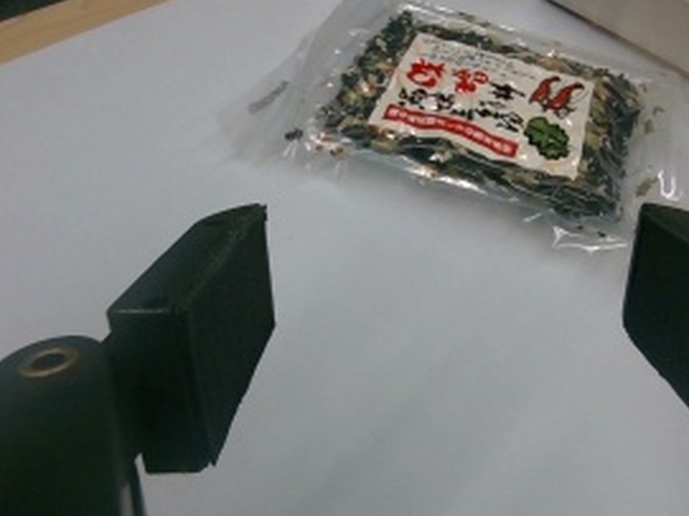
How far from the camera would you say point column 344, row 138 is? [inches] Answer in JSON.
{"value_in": 12.0}
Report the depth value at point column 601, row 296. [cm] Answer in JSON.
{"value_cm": 25.9}
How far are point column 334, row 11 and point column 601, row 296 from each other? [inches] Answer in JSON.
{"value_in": 10.3}
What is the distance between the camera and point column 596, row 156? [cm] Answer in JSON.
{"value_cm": 29.5}
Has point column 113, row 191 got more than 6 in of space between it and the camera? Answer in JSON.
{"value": true}
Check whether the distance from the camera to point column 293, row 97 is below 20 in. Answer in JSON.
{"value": true}
